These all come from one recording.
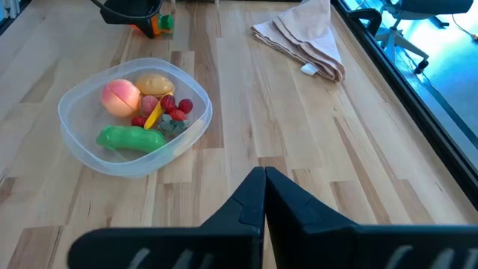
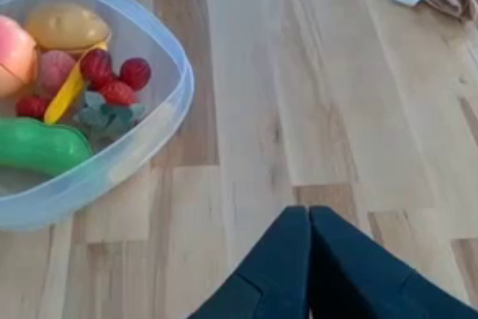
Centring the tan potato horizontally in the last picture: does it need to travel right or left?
right

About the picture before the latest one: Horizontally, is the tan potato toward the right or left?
left

